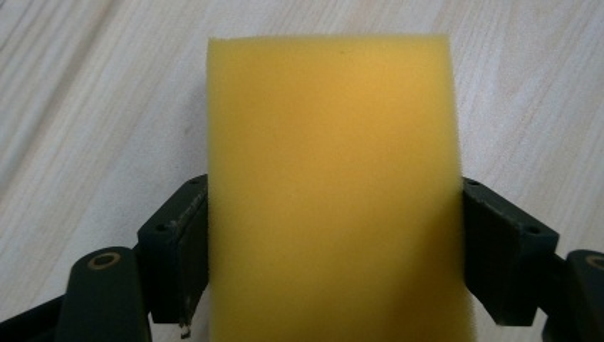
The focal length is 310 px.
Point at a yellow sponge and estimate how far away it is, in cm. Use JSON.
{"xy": [336, 267], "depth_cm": 7.5}
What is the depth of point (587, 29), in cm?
12.6
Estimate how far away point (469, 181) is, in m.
0.088
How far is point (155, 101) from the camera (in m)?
0.114
